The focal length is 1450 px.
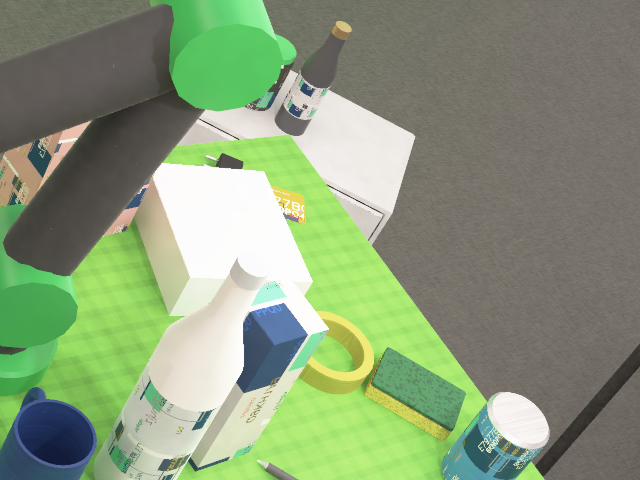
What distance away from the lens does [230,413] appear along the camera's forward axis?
1.36 m

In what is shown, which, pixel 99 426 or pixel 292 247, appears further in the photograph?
pixel 292 247

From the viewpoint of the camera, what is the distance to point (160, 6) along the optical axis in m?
1.18

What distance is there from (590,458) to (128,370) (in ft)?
5.91

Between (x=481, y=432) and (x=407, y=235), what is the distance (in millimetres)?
1856

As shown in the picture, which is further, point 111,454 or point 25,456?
point 111,454

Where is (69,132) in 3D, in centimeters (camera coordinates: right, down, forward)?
(-24.3, -10.4, 141.3)

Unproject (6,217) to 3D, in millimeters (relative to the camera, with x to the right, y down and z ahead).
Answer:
(-289, -21, 1340)

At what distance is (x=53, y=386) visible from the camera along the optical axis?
4.654ft

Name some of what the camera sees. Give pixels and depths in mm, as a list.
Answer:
- can [498, 440]: 1490 mm

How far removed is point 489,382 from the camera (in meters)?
3.10

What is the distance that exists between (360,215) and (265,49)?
1.43 meters

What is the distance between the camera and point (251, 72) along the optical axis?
1.17 metres

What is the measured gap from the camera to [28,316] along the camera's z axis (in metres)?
1.32

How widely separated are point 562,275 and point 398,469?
2.03 m

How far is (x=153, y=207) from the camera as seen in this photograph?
5.250 feet

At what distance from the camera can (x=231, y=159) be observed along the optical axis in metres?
1.75
